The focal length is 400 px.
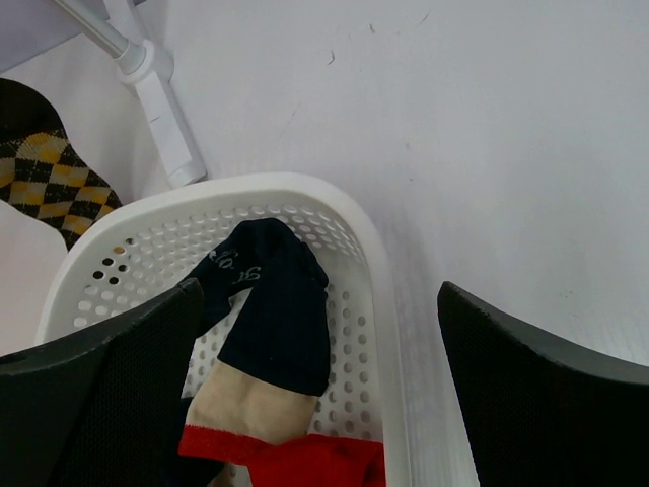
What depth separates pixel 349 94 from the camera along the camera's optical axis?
0.33 metres

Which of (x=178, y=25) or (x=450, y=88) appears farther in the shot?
(x=178, y=25)

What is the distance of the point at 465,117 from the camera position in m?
0.28

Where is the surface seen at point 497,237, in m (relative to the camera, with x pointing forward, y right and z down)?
(0.250, 0.108, -0.003)

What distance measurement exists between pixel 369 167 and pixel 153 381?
0.23m

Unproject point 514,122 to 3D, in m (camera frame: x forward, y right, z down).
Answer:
(0.269, 0.129, -0.082)

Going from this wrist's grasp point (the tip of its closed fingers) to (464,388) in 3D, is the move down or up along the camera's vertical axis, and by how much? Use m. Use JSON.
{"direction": "down", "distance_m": 0.026}

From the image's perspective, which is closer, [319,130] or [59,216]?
[319,130]

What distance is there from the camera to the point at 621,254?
0.22 meters

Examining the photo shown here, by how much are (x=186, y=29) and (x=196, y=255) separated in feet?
0.98

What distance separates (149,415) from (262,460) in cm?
13.7

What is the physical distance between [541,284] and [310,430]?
167mm

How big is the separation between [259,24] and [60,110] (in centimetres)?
29.2

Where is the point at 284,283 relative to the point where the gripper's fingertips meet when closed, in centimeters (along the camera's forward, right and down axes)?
(7.7, -2.1, 0.5)

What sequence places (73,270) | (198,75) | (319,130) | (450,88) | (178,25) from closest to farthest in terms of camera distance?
1. (73,270)
2. (450,88)
3. (319,130)
4. (198,75)
5. (178,25)

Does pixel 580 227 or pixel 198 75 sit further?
pixel 198 75

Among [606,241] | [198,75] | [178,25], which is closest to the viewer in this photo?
[606,241]

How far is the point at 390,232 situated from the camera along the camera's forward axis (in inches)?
10.95

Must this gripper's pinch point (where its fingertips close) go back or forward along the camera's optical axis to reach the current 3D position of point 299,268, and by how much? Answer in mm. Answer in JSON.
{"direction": "forward", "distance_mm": 78}

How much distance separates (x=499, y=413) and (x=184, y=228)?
225mm

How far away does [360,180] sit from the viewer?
0.987 feet

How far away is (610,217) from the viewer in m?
0.23

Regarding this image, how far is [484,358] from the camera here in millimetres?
105

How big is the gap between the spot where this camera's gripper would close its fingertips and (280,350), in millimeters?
99

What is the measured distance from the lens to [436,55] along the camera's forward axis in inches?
12.19

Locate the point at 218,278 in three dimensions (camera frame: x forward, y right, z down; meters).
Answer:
(0.254, -0.069, 0.023)

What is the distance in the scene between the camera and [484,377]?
10.5cm
